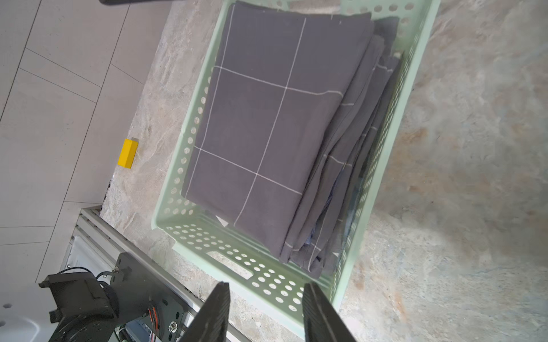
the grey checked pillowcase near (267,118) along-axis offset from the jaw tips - 0.160 meters
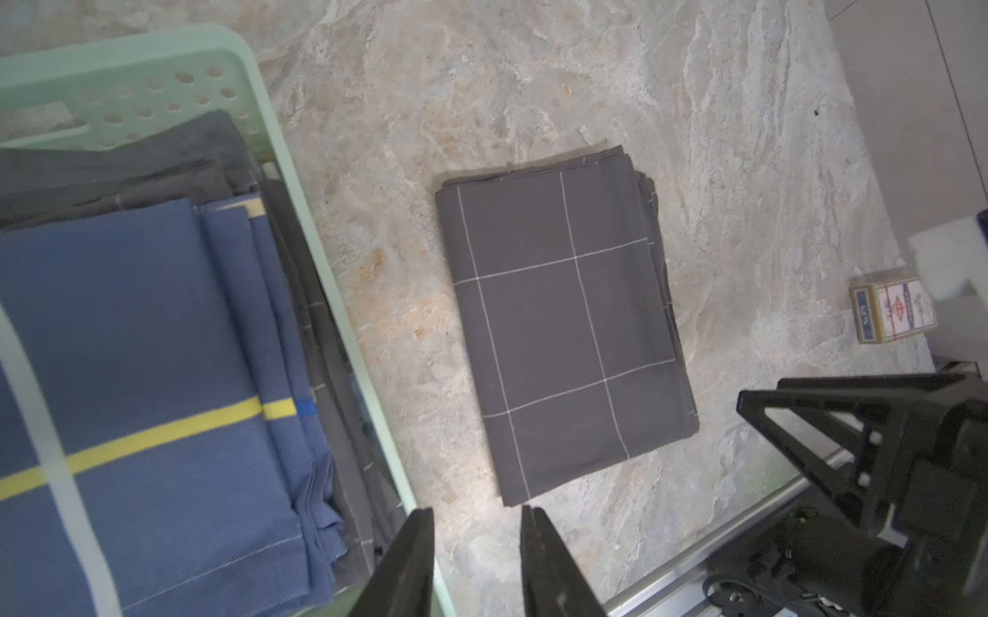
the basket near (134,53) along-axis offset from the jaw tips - 0.135 meters
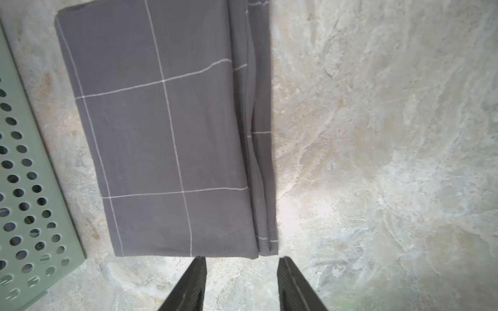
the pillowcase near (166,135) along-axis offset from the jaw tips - 0.107 meters
